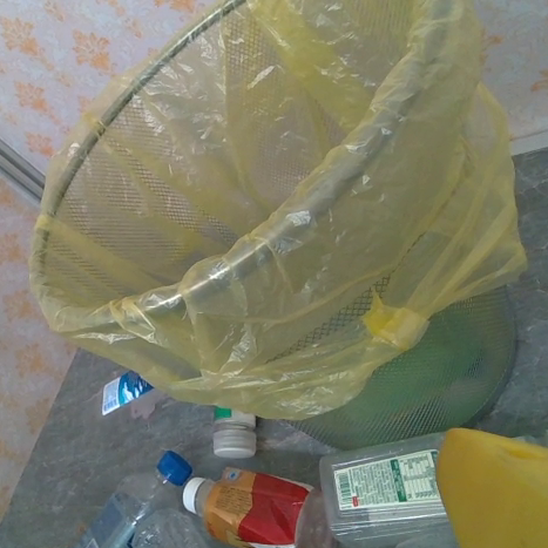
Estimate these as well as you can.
> I need to center on the small white bottle at pixel 234,437. Shift left or right?
right
> What lateral offset separates the white label at pixel 404,480 from the gripper's fingertips? (in millimetres) Spell it out.
right by one hundred twenty-six millimetres
> in gripper frame, up/down to the white label at pixel 404,480? (in millimetres) Spell it out.
down by one hundred seventy-two millimetres
> What's the forward offset of the small white bottle at pixel 234,437 from the fingertips along the tool axis? (in millimetres) Spell it out.
two hundred forty-seven millimetres
